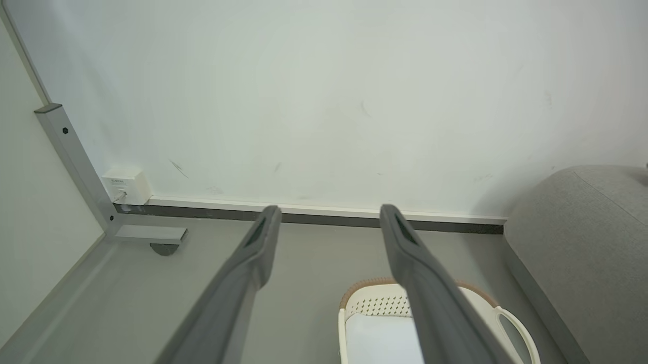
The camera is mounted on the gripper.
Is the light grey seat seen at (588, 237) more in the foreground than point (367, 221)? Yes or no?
Yes
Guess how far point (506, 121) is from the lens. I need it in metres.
About 0.588 meters
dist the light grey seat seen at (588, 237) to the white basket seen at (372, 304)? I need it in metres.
About 0.423 meters
